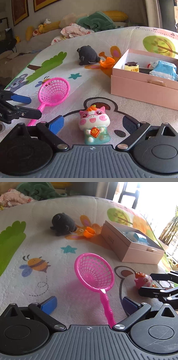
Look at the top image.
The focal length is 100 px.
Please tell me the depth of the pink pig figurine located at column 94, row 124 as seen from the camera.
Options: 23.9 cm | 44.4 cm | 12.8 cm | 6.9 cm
12.8 cm
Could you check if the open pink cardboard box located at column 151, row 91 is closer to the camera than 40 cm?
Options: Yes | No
Yes
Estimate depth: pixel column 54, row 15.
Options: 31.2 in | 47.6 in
47.6 in
